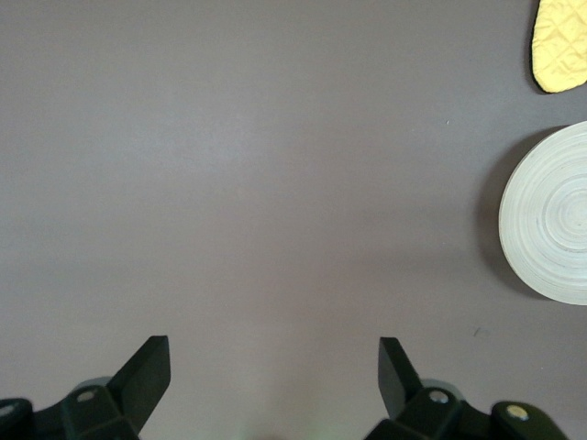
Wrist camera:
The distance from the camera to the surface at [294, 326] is 66 centimetres.
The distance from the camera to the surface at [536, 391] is 65 centimetres.
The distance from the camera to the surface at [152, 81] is 60 centimetres.
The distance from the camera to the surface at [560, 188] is 58 centimetres.
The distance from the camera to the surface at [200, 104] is 60 centimetres.
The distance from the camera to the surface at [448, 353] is 65 centimetres.
